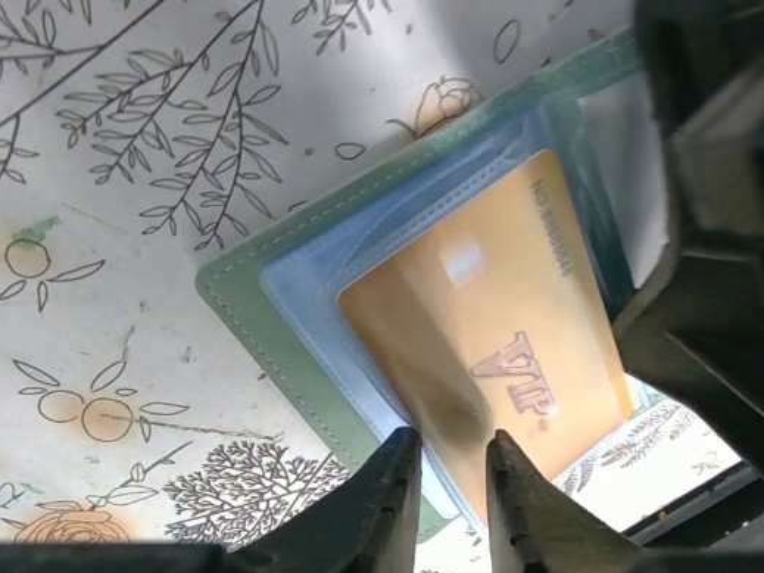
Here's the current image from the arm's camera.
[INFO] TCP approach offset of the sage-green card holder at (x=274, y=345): 2 centimeters
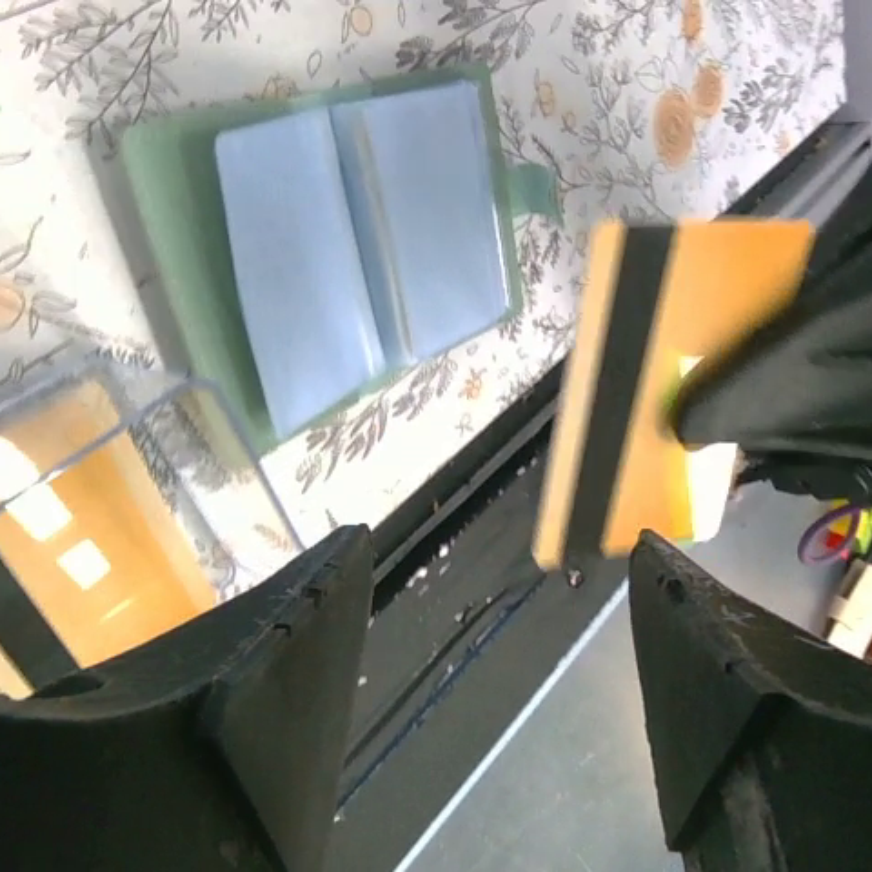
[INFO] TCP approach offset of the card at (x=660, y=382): 4 centimeters
